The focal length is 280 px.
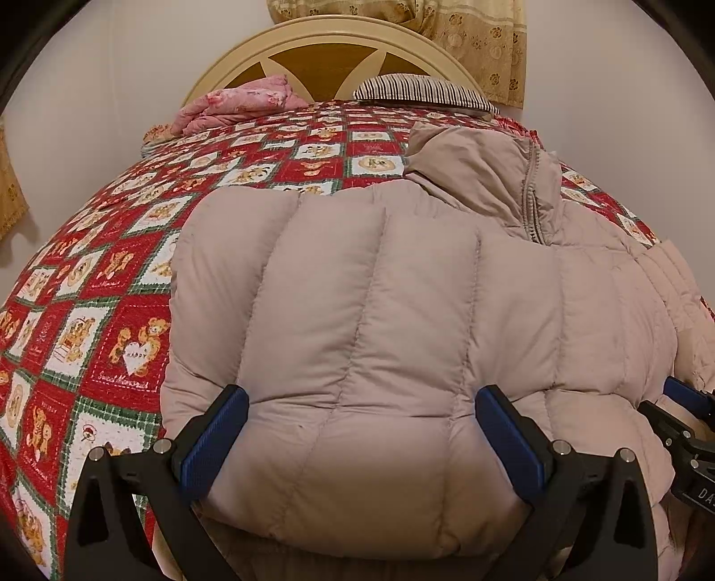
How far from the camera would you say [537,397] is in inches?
4.01

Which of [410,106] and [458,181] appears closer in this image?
[458,181]

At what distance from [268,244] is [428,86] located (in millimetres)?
1183

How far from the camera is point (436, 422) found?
0.298 feet

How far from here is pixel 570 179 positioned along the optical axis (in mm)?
402

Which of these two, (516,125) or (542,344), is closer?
(542,344)

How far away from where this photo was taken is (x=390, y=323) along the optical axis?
10.0 centimetres

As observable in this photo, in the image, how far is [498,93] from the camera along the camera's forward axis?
1.02 metres

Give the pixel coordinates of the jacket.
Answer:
[380,313]

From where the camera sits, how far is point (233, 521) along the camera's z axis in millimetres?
68

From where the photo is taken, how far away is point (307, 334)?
0.321ft

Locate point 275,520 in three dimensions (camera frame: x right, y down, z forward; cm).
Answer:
(-2.9, 7.4, 7.0)

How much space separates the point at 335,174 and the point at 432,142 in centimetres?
13.3

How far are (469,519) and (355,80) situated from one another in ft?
5.05

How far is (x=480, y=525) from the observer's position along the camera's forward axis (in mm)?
65

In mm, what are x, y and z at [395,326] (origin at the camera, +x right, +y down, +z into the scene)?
(13, 7, 100)

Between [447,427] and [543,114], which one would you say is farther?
[543,114]

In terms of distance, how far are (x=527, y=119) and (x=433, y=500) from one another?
1.88 meters
